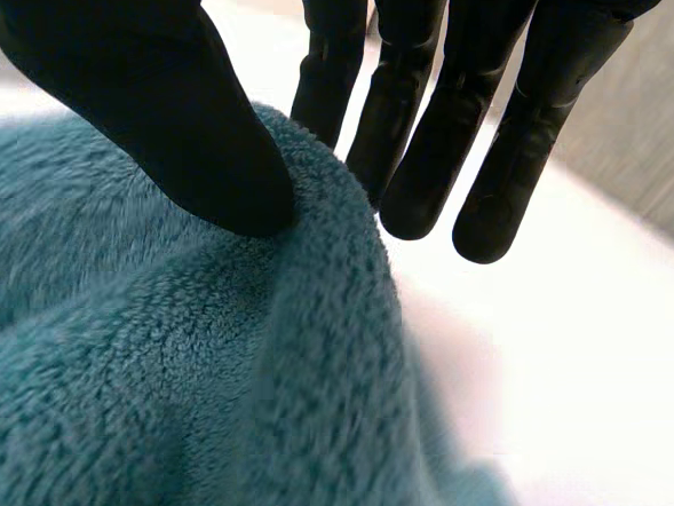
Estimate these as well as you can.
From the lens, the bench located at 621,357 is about 29 cm away.
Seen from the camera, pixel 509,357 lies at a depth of 25 cm.
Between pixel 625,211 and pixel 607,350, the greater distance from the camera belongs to pixel 625,211.
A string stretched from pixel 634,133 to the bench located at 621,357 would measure 34 cm.
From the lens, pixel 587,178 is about 55 cm away.
